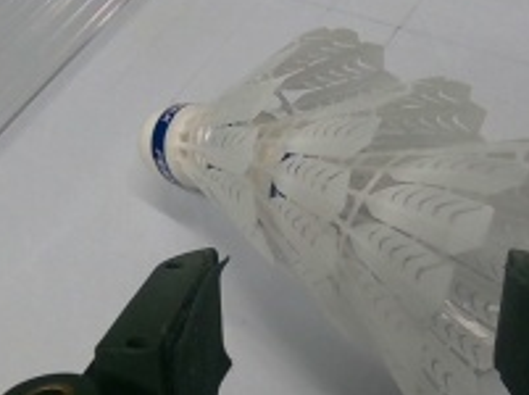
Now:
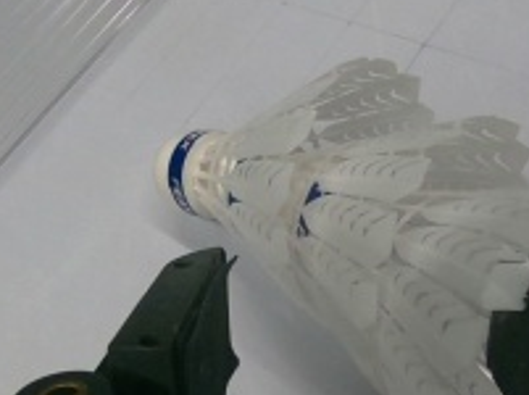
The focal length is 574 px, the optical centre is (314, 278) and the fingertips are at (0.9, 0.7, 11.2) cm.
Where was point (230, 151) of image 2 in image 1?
[206, 122]
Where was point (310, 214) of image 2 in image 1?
[278, 176]
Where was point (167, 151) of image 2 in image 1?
[149, 124]
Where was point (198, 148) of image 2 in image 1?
[178, 121]
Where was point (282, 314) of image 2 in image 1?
[260, 276]
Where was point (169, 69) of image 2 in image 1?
[157, 52]
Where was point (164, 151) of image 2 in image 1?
[147, 124]
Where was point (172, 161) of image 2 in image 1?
[155, 134]
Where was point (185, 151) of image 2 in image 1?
[166, 124]
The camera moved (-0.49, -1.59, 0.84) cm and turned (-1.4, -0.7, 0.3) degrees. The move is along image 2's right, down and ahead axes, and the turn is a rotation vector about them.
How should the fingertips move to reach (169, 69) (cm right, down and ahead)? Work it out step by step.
Same point in image 1: (157, 52)
Lens distortion: small
With the camera's turn undone = (157, 52) rotated by (1.4, 0.7, -0.3) degrees = (162, 37)
Shift in y = 37 − 69 = -32 px
Pixels from centre = 37 − 278 = -241 px
Depth = (focal length × move down − pixels from centre × move ahead) ÷ shift = (574 × (-1.59) − (-241) × 0.84) ÷ (-32) = (-912.66 − (-202.44)) ÷ (-32) = -710.22 ÷ (-32) = 22.2 cm
Right of the camera = (x − centre x) × depth ÷ focal length = (169 − 314) × 22.2 ÷ 574 = -5.6 cm
Down from the camera = (y − centre y) × depth ÷ focal length = (69 − 278) × 22.2 ÷ 574 = -8.1 cm
From the fingertips = (right, down, depth) − fingertips = (-5.6, -8.1, 22.2) − (0.9, 0.7, 11.2) = (-6.5, -8.8, 11.0) cm
Is that point where the fingertips would close? no
